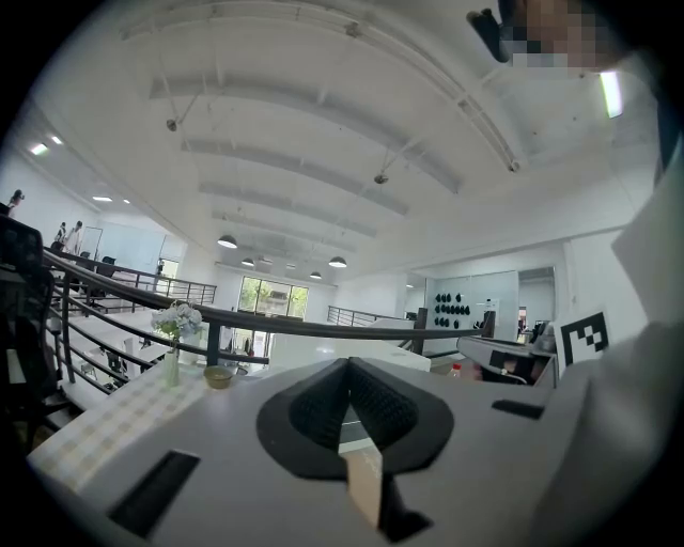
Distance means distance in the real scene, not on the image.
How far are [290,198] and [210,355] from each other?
406.3 cm

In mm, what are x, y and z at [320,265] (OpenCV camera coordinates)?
(-949, -357, 6359)

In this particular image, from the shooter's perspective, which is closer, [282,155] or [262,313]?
[282,155]

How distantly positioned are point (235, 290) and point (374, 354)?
20.955 ft

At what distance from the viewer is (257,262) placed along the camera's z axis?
5689 mm

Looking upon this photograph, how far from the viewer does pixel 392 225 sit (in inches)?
169.66

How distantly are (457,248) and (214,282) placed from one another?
24.506 feet

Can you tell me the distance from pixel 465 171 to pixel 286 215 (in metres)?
4.337

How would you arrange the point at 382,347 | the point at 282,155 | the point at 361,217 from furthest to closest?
the point at 361,217 > the point at 282,155 > the point at 382,347

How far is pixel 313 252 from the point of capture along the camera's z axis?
600.5cm

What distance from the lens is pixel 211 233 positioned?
4865mm

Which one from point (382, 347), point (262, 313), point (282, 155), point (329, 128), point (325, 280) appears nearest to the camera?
point (382, 347)

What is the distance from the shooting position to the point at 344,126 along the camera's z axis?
171.7 cm

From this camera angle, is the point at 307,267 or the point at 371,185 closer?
the point at 371,185

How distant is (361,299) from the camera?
535.0cm

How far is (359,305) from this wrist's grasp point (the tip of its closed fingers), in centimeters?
539.4

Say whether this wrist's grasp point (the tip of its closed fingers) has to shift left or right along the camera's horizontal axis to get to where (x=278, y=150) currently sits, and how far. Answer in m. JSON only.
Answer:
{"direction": "left", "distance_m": 1.204}

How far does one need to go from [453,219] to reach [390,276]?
218.1 cm

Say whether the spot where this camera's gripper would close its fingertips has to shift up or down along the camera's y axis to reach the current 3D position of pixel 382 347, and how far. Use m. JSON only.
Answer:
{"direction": "down", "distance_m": 0.195}

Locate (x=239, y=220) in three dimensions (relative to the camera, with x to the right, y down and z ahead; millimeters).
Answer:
(-3291, -1709, 4456)

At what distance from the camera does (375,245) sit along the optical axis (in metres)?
4.861

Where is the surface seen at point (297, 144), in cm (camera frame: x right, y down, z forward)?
(-79.9, -224.5, 228.7)

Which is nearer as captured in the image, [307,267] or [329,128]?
[329,128]

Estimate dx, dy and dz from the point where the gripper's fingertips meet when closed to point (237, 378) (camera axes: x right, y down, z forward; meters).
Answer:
(-0.456, 0.388, 0.429)

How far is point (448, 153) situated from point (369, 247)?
3519 millimetres

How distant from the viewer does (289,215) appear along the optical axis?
4327 mm

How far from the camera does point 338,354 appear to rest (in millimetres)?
393
